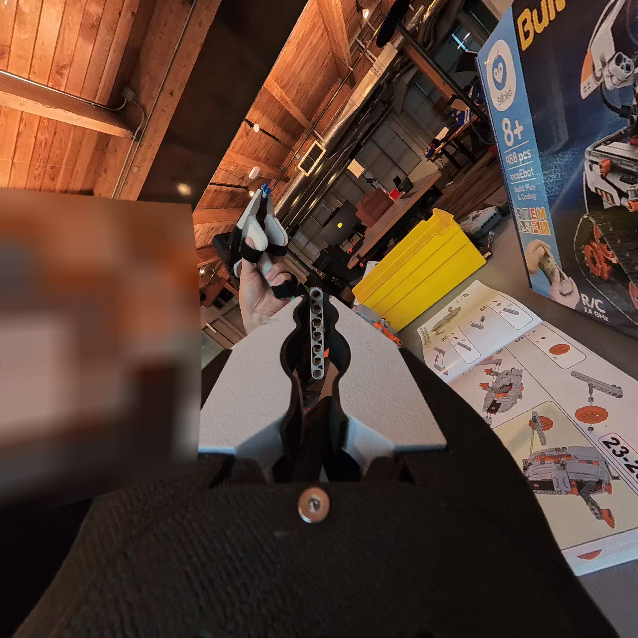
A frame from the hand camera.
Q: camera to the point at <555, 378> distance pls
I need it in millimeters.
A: I'd say 216 mm.
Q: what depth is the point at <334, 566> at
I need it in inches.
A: I'd say 1.7 in.
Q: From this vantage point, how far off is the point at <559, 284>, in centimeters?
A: 23.0 cm, roughly.
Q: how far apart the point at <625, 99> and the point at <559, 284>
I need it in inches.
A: Around 5.6 in.
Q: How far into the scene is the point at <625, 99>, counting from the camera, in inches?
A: Roughly 4.9 in from the viewpoint.
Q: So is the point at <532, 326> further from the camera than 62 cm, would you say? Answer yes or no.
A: No
